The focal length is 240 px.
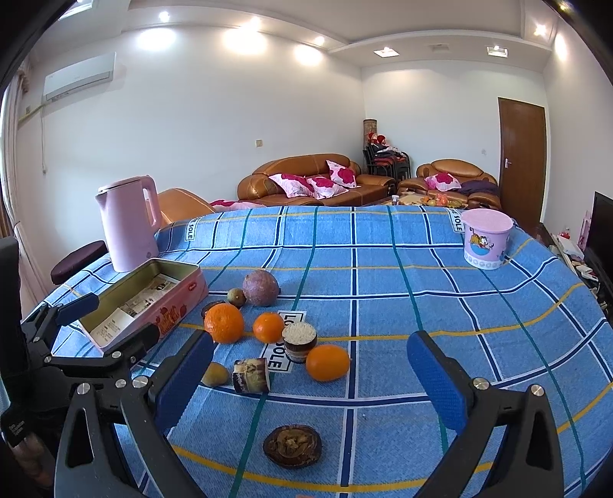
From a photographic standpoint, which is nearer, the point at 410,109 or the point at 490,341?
the point at 490,341

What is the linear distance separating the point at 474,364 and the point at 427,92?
454.1cm

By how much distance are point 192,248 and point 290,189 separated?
194.6cm

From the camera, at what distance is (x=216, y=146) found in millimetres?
2219

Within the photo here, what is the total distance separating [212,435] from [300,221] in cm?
41.8

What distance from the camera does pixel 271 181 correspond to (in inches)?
96.10

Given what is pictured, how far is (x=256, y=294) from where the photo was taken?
291mm

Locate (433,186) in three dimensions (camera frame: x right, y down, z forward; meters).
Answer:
(1.745, -1.091, 2.853)

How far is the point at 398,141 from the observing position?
3.68 metres

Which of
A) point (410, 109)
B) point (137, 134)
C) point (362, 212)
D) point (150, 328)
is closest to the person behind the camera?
point (150, 328)

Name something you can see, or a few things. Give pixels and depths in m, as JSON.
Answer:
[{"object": "small dark-green fruit", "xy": [236, 297], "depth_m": 0.305}, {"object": "blue plaid tablecloth", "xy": [383, 276], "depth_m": 0.351}, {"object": "small yellow fruit", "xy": [215, 374], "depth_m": 0.194}]

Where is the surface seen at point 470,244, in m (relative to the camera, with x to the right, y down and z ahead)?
(0.287, -0.034, 0.347)

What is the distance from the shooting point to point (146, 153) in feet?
5.52

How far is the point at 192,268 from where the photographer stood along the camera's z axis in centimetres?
34.2

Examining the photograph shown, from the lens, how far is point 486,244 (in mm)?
315

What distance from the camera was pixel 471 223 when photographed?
327mm

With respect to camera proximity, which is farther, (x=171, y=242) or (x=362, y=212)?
(x=171, y=242)

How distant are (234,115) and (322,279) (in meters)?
2.70
